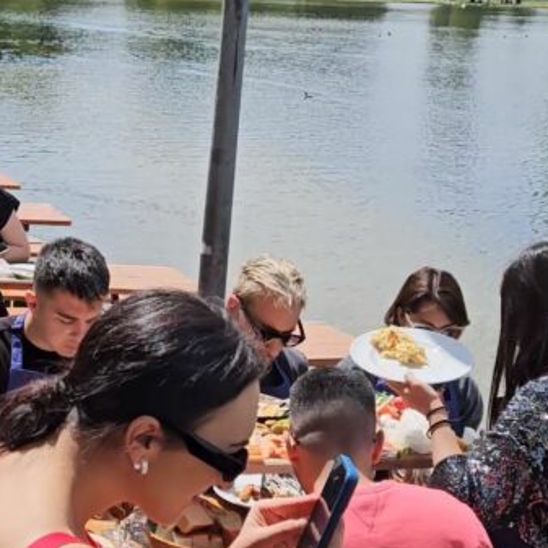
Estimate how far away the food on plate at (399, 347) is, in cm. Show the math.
Edges: (372, 334), (427, 365)
Real size ≈ 22.8 cm
Size in pixels = √((427 − 372)² + (365 − 334)²) = 63 px
Focal length ≈ 1210 px
Distance = focal length × real size / size in pixels = 1210 × 22.8 / 63 = 437.9 cm
